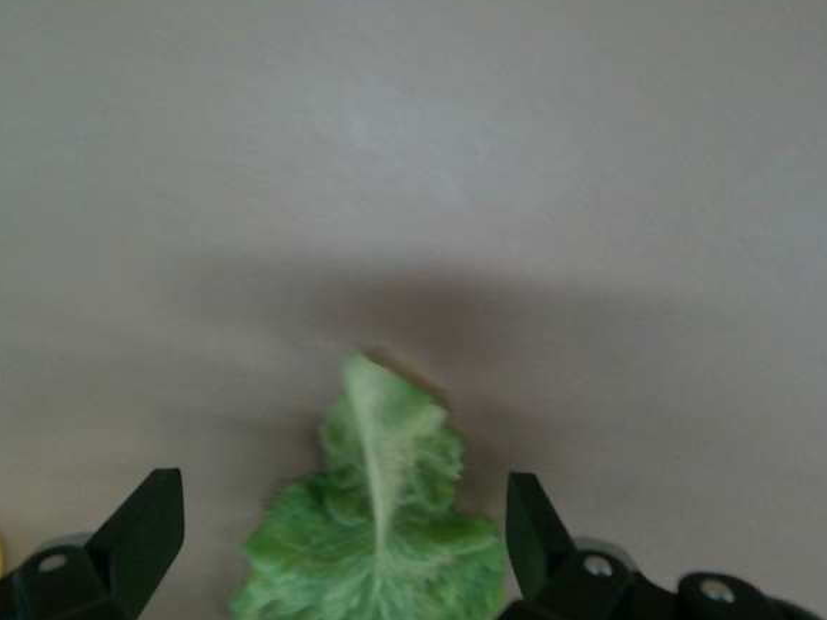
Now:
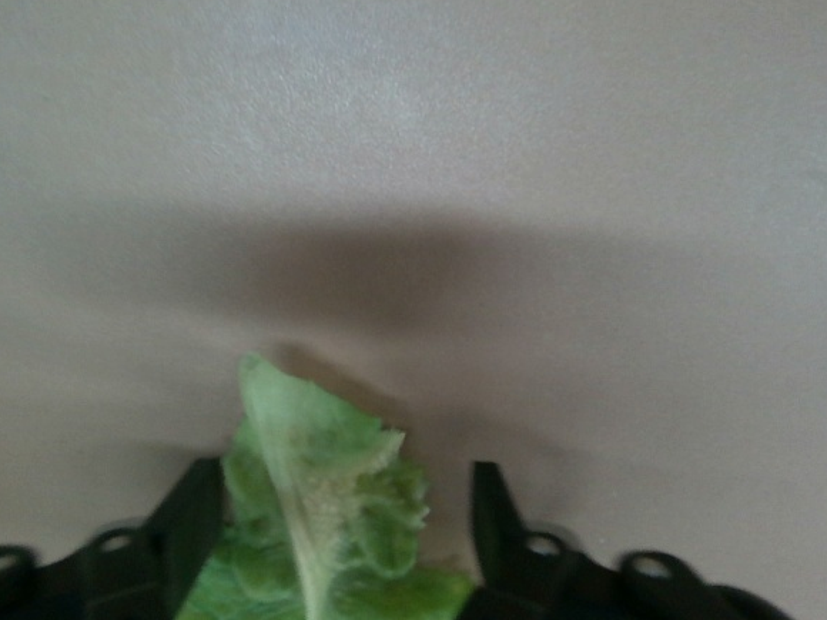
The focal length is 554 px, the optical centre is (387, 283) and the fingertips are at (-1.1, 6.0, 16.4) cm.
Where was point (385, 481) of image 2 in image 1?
[434, 442]
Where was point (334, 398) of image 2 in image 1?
[403, 381]
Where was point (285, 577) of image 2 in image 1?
[362, 509]
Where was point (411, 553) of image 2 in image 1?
[449, 495]
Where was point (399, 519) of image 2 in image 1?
[442, 470]
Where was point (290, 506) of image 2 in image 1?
[370, 454]
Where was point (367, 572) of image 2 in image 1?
[418, 507]
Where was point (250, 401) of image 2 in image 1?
[348, 379]
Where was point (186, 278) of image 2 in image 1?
[302, 300]
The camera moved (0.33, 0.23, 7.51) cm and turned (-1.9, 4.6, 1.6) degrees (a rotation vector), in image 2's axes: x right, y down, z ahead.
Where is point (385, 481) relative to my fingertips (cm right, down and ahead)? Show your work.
Match in image 1: (434, 442)
Lens distortion: small
With the camera's turn undone = (434, 442) rotated by (1.9, -4.6, -1.6) degrees = (393, 421)
Shift in y = 421 - 481 = -60 px
Pixels from centre = 421 - 283 = 138 px
Depth = (focal length * move down - pixels from centre * move ahead) / shift = (554 * 0.23 - 138 * 7.51) / (-60) = (127.42 - 1036.38) / (-60) = -908.96 / (-60) = 15.1 cm
Right of the camera = (x - centre x) * depth / focal length = (385 - 387) * 15.1 / 554 = -0.1 cm
Down from the camera = (y - centre y) * depth / focal length = (481 - 283) * 15.1 / 554 = 5.4 cm
From the fingertips = (right, down, depth) - fingertips = (-0.1, 5.4, 15.1) - (-1.1, 6.0, 16.4) = (1.0, -0.6, -1.3) cm
Between the fingers? yes
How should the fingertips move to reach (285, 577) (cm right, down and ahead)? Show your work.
Match in image 1: (362, 509)
Lens distortion: small
With the camera's turn undone = (362, 509) rotated by (1.9, -4.6, -1.6) degrees = (324, 490)
Shift in y = 490 - 577 = -87 px
Pixels from centre = 490 - 283 = 207 px
Depth = (focal length * move down - pixels from centre * move ahead) / shift = (554 * 0.23 - 207 * 7.51) / (-87) = (127.42 - 1554.57) / (-87) = -1427.15 / (-87) = 16.4 cm
Right of the camera ~ -3.0 cm
Down from the camera ~ 8.9 cm
From the fingertips = (right, down, depth) - fingertips = (-3.0, 8.9, 16.4) - (-1.1, 6.0, 16.4) = (-1.9, 2.9, 0.0) cm
Between the fingers? no
